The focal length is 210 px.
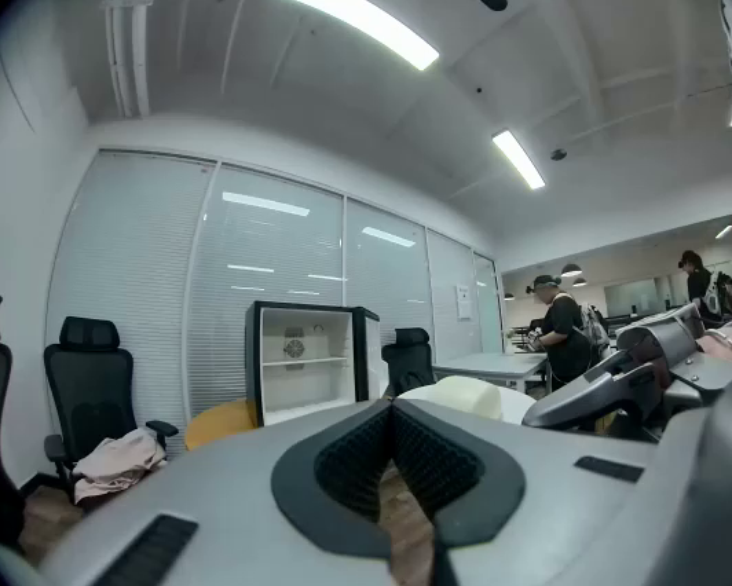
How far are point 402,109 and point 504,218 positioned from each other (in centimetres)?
276.7

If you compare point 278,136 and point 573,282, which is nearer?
point 278,136

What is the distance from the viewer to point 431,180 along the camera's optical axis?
2622 millimetres

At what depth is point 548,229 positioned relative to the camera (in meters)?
2.703

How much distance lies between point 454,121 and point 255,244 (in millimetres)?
2580

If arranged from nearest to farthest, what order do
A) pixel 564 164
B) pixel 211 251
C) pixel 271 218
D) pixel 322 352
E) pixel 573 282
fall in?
pixel 322 352 < pixel 211 251 < pixel 271 218 < pixel 564 164 < pixel 573 282

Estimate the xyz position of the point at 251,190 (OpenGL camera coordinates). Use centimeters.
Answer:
(-84.3, 74.0, -135.1)

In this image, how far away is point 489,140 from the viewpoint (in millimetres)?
2084

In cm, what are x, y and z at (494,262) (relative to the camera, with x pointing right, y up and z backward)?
(233.8, 58.8, -335.1)

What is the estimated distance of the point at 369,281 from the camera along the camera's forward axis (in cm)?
175.6

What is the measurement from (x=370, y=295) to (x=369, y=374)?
958 millimetres

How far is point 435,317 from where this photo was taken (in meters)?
2.140

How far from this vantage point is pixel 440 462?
0.064 meters

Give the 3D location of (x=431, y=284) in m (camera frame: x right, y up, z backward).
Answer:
(0.715, 0.102, -2.200)

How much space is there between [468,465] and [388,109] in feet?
9.643

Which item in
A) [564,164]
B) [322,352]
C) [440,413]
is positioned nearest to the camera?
[440,413]

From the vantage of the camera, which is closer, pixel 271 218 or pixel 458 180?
pixel 271 218

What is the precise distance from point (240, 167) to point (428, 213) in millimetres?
2052

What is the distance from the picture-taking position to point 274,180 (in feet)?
4.805

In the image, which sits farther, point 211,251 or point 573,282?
point 573,282

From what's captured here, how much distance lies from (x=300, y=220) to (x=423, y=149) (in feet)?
6.928

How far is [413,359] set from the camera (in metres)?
1.644

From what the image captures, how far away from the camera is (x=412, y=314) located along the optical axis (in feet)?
6.412
